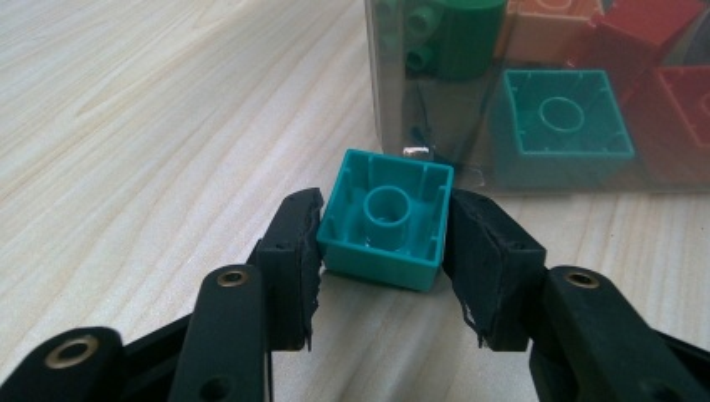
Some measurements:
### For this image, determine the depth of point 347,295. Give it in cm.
Around 10.9 cm.

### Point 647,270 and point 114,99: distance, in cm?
The distance is about 21.5 cm.

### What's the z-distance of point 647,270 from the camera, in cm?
Approximately 10.9 cm.

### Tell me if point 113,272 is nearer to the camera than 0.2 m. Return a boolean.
true

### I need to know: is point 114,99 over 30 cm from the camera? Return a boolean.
false

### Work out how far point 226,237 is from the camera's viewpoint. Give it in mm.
Its depth is about 122 mm.

